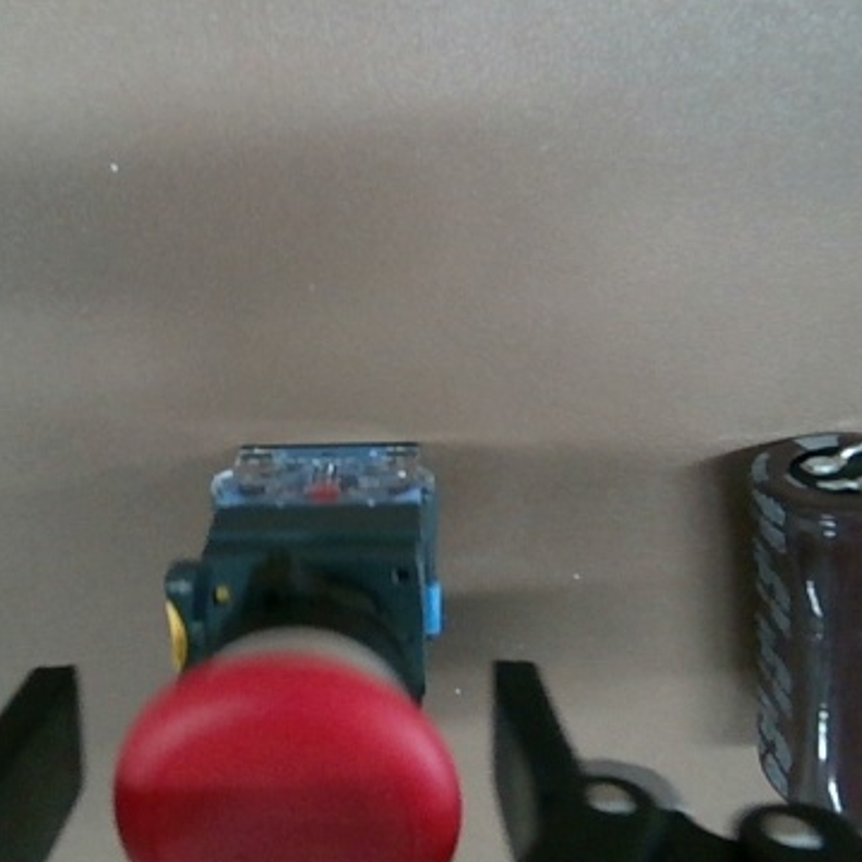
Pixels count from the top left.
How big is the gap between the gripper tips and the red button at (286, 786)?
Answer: 66 mm
